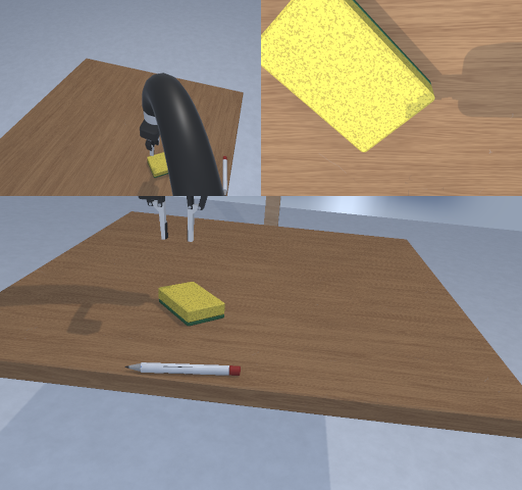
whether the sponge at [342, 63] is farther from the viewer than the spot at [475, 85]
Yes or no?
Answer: No
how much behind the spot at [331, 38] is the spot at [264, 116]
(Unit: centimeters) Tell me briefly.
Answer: By about 5.6 centimetres.
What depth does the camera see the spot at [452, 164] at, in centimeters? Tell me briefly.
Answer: I'd estimate 24.7 centimetres.
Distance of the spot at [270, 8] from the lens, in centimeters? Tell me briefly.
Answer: Close to 19.1 centimetres.
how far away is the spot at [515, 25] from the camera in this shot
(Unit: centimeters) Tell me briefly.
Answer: It's 19.5 centimetres away.
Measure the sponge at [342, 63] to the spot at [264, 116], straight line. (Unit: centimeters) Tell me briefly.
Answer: They're about 9.4 centimetres apart.
